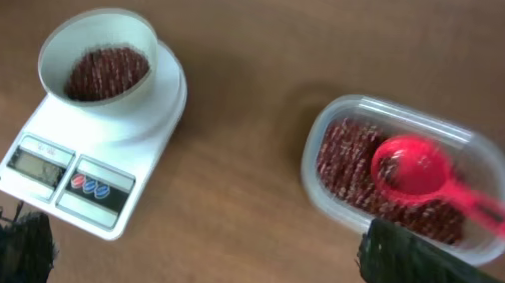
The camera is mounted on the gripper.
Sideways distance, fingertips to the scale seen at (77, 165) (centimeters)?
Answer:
Best guess: 14.2 centimeters to the left.
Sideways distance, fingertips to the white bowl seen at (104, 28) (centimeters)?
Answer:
Best guess: 12.3 centimeters to the left.
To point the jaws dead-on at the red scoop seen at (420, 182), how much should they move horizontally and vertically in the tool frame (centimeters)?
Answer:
It's 18.6 centimeters to the right and 10.6 centimeters down in the gripper's frame.
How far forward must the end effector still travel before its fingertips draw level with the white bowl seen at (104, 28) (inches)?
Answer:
Close to 11.9 inches.
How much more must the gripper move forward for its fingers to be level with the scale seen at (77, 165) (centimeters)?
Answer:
21.5 centimeters in the pointing direction.
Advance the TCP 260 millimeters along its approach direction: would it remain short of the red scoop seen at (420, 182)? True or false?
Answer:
false
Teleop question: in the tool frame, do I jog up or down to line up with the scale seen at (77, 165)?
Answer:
To aim directly at the scale seen at (77, 165), the end effector must shift, in its own frame, down.
